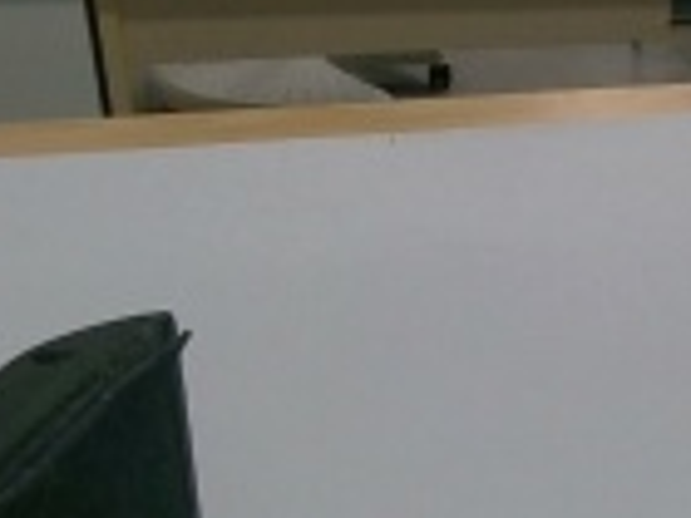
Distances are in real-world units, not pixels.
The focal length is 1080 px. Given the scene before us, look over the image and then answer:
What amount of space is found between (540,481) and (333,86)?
141.5cm

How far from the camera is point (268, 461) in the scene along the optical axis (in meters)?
0.270

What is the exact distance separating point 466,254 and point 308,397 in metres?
0.094

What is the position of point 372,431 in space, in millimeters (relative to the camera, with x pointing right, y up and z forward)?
(8, -44, 278)

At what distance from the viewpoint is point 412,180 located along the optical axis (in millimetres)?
419

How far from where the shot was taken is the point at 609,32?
156.8 centimetres

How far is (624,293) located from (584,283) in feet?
0.044

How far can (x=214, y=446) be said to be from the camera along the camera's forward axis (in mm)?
277

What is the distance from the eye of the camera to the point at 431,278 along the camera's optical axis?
1.138ft

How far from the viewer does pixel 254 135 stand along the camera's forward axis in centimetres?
51.6

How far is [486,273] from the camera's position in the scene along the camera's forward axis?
0.350 meters

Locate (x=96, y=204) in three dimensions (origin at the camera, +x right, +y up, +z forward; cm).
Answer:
(-8.4, 1.9, 40.4)

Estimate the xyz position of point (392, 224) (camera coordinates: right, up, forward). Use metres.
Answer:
(0.018, 0.012, 0.384)

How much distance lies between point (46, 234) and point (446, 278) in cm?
13.5

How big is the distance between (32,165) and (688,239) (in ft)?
0.813

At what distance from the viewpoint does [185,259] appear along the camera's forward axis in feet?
1.203

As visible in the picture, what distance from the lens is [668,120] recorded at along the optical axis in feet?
1.539
